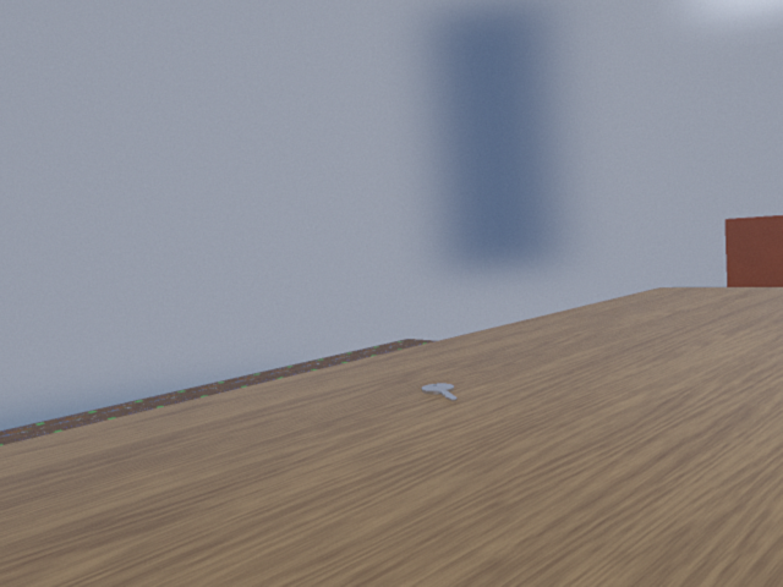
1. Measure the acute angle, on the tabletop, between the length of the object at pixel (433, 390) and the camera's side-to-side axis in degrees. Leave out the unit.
61
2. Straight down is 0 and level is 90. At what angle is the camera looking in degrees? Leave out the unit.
85
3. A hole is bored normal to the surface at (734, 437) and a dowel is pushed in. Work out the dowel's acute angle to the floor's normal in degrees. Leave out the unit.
0
